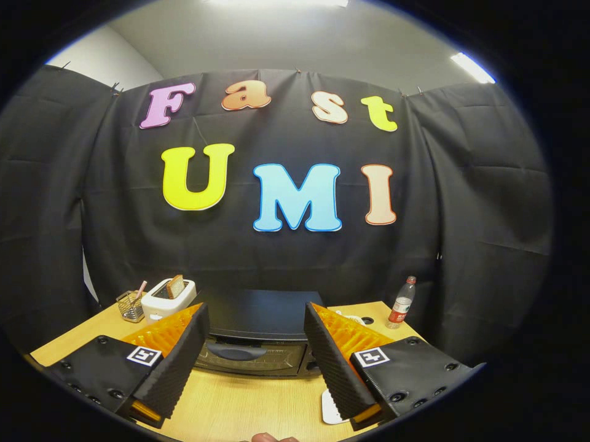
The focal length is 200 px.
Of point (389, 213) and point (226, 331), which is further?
point (389, 213)

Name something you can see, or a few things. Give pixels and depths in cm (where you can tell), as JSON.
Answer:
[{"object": "white plate", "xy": [330, 408]}, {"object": "white pop-up toaster", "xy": [165, 304], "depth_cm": 38.3}, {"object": "wire basket", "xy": [130, 306]}, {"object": "plastic bottle", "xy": [401, 303], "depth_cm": 51.6}, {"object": "black toaster oven", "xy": [258, 337], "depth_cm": 28.8}]

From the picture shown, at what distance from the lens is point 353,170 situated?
2.619 ft

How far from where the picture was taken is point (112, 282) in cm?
58.5

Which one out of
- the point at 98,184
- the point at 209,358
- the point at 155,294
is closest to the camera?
the point at 209,358

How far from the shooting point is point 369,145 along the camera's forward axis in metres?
0.814

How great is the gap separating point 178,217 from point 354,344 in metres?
0.767

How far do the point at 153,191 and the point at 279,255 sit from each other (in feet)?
1.957

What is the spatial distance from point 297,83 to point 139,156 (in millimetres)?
858

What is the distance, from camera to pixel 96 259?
0.563 metres

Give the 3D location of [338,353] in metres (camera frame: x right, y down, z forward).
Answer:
(0.024, 0.071, 0.071)

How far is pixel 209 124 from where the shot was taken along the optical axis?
2.275 ft

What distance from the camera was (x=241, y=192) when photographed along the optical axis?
2.358 feet

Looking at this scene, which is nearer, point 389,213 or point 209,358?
point 209,358

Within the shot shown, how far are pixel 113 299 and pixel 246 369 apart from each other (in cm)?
84.8

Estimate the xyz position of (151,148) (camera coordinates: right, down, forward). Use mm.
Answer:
(-607, -374, 637)

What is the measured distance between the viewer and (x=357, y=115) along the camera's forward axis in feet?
2.644

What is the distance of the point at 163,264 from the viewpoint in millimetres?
649
